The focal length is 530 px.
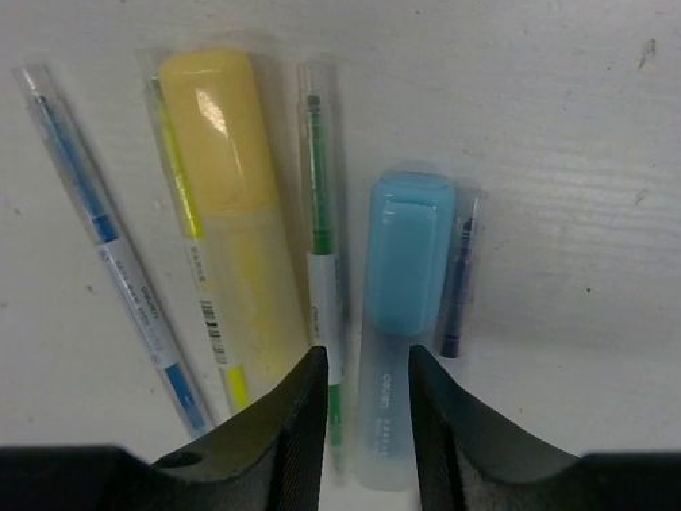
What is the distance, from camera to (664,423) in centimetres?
17.4

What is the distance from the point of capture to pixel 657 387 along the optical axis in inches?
6.62

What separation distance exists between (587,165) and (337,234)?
73mm

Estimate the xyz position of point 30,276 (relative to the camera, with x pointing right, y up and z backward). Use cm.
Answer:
(-10.8, -0.7, -19.0)

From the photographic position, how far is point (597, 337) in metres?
0.16

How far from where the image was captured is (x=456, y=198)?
152 millimetres

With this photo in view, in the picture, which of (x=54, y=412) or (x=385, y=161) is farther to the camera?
(x=54, y=412)

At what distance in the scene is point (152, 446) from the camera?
21.8 centimetres

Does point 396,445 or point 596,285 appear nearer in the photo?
point 596,285

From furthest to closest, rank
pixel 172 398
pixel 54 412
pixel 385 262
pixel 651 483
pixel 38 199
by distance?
pixel 54 412 > pixel 172 398 > pixel 38 199 > pixel 385 262 > pixel 651 483

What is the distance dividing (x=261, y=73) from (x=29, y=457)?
0.418ft

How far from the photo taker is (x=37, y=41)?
0.15 meters

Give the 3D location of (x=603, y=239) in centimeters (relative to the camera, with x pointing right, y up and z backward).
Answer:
(7.7, 0.5, -15.1)

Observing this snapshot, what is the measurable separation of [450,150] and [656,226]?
6.3 cm

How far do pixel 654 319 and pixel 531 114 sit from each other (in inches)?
3.02

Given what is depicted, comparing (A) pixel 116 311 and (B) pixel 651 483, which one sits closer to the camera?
(B) pixel 651 483

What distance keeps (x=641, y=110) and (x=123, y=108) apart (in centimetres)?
14.2

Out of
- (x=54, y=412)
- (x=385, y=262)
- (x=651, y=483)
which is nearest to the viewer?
(x=651, y=483)

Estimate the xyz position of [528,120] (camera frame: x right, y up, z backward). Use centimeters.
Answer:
(5.0, 3.6, -14.1)

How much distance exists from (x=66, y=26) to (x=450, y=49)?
0.10 meters

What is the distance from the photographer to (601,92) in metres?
0.14

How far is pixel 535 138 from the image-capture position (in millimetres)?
142

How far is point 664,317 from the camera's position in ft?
0.52
